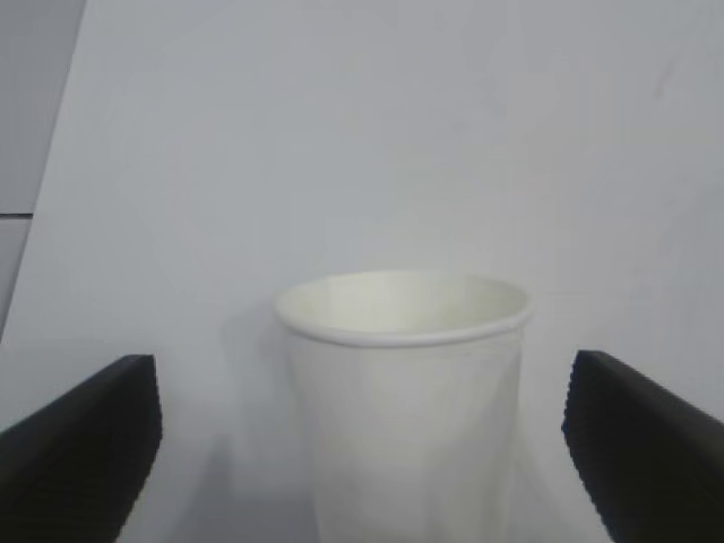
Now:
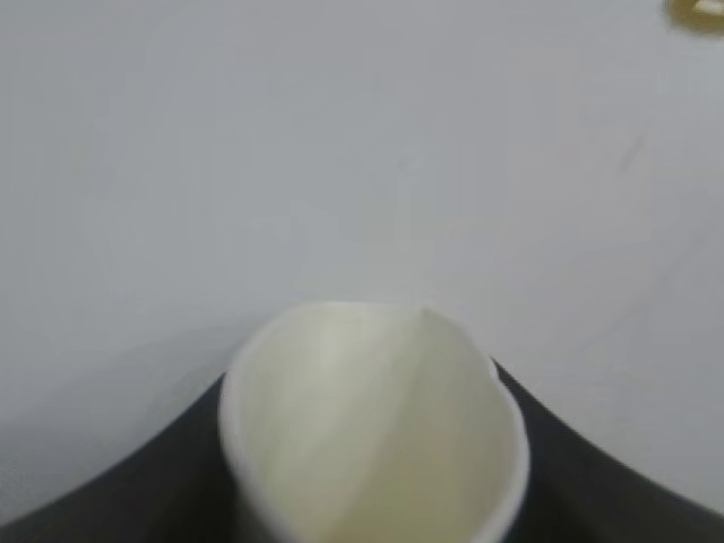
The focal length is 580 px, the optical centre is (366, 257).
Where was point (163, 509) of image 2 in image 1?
on the gripper
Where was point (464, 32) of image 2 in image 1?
out of view
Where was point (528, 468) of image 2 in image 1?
on the gripper
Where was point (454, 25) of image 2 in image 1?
out of view
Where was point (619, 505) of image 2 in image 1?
on the gripper
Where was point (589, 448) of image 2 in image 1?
on the gripper
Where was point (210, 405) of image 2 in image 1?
on the gripper
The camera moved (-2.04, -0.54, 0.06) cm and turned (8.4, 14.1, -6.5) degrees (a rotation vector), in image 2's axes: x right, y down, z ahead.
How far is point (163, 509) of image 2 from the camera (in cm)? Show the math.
Match in image 1: it moves with the camera, so can't triangulate
Depth by eye ≈ 6.7 cm
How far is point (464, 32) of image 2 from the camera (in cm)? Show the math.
Match in image 1: out of view, so can't triangulate
Depth by eye ≈ 16.9 cm
